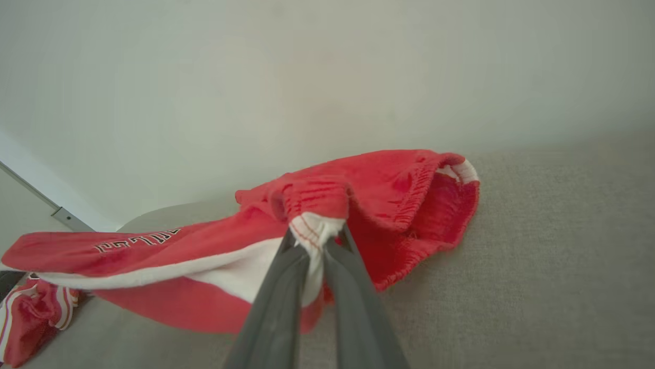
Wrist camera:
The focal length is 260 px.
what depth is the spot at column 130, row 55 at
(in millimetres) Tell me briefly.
About 461 mm.
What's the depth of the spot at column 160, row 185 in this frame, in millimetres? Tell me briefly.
686 mm from the camera.
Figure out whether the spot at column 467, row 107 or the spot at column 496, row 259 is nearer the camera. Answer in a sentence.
The spot at column 496, row 259 is closest.
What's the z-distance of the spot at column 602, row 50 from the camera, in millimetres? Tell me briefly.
Estimated at 273 mm.
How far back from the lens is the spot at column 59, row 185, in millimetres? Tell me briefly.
About 856 mm from the camera.
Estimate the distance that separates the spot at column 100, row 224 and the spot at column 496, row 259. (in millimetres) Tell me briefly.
Roughly 1210 mm.
